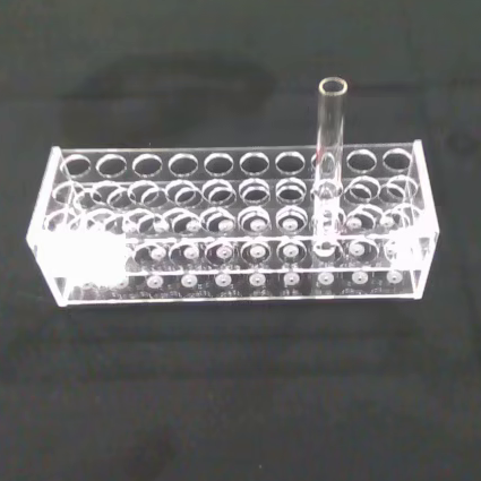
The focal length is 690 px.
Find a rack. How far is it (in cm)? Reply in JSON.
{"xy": [237, 234], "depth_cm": 45.2}
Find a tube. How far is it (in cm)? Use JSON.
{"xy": [331, 132], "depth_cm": 40.8}
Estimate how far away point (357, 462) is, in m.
0.40
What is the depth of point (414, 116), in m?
0.59
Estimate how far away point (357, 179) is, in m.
0.47
